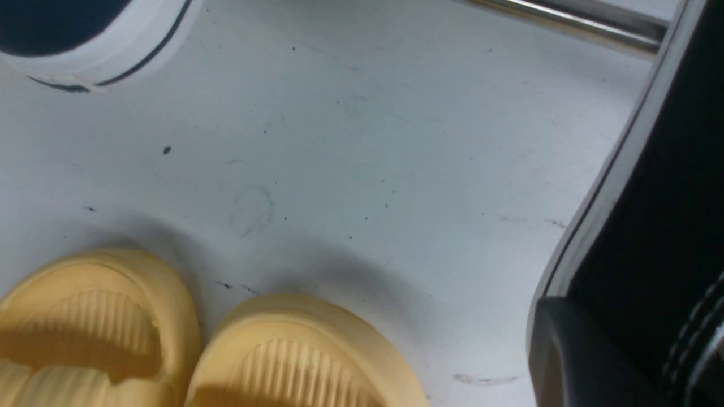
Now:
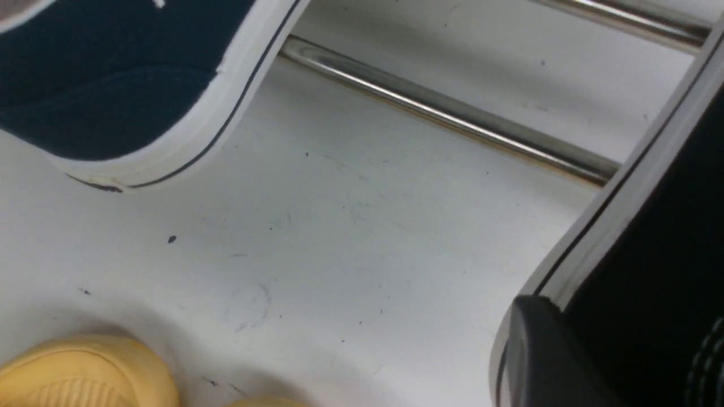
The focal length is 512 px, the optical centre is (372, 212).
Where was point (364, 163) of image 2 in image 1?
[357, 49]
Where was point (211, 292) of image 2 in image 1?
[213, 199]
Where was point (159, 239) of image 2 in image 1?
[151, 151]
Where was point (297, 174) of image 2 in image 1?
[287, 68]
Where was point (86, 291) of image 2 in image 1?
[90, 209]
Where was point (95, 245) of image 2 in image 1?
[93, 162]
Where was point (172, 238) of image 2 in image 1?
[166, 150]
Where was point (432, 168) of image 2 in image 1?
[431, 47]
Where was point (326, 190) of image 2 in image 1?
[318, 83]
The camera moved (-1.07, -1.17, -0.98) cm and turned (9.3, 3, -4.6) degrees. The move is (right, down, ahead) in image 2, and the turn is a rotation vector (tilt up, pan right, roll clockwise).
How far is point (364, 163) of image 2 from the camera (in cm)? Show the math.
Match in image 1: (357, 49)
Lens distortion: small
With the camera's turn undone = (357, 49) rotated by (-9.3, -3, 4.6) degrees = (341, 135)
Disparity in y = 135 - 163 = -28 px
Pixels from centre = 135 - 212 = -77 px
Depth = (focal length * move down - pixels from centre * move ahead) / disparity = (512 * (-1.17) - (-77) * (-0.98)) / (-28) = (-599.04 - 75.46) / (-28) = -674.5 / (-28) = 24.1 cm
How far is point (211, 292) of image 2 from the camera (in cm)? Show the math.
Match in image 1: (213, 199)
Lens distortion: small
With the camera's turn undone = (213, 199) rotated by (-9.3, -3, 4.6) degrees = (180, 269)
Disparity in x = 180 - 211 = -31 px
Pixels from centre = 180 - 372 = -192 px
Depth = (focal length * move right - pixels from centre * move ahead) / disparity = (512 * (-1.07) - (-192) * (-0.98)) / (-31) = (-547.84 - 188.16) / (-31) = -736 / (-31) = 23.7 cm
